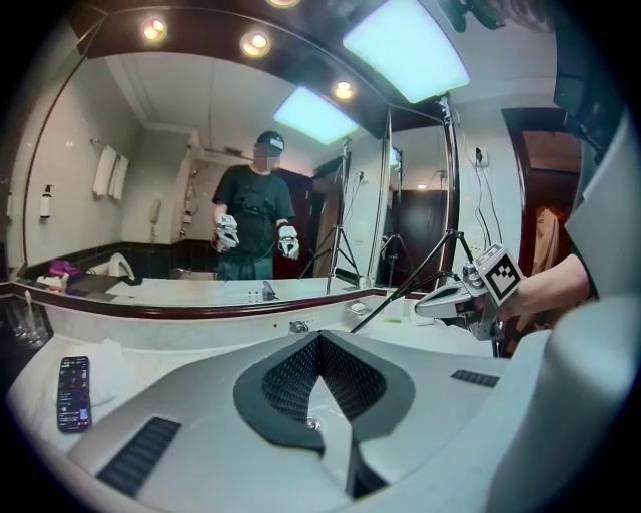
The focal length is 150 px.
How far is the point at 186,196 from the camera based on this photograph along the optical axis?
4.884 ft

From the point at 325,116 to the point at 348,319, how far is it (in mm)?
1033

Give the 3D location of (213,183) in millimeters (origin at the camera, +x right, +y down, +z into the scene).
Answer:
(-1401, -950, 1687)

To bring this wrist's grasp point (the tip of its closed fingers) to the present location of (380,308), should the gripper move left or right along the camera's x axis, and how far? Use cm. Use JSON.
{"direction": "right", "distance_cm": 20.3}

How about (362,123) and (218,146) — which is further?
(218,146)

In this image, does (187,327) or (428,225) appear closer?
(187,327)

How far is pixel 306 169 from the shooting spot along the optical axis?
1.80m

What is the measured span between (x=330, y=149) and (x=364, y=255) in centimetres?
122.8

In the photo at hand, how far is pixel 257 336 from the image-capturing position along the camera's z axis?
0.39 metres

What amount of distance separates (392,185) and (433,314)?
96.4 centimetres

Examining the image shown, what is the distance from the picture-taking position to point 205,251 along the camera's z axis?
1822mm

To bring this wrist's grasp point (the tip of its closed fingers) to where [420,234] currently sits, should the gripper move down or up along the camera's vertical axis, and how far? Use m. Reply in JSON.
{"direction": "up", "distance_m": 0.176}

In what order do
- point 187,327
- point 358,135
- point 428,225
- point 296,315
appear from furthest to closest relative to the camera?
point 358,135 > point 428,225 > point 296,315 > point 187,327

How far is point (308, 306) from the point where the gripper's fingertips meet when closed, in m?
0.39

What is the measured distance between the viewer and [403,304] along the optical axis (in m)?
0.64

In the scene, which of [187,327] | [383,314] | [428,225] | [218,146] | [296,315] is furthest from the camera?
[218,146]

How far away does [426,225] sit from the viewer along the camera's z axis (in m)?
0.81

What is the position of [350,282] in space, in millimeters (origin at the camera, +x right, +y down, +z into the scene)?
(246, 214, 1146)

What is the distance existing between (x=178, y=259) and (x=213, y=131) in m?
1.54

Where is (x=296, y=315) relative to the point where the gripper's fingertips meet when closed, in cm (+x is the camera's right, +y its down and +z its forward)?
(-7.6, 14.0, 34.9)

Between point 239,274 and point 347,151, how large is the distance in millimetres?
1040

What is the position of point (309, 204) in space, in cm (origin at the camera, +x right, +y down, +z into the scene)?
(-11.0, -66.0, 194.8)

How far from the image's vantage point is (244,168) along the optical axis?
81.6cm

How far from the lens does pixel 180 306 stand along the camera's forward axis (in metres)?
0.28

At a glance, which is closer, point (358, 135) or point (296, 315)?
point (296, 315)

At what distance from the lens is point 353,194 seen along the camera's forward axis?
115.6 centimetres

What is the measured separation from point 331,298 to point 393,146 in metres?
1.12
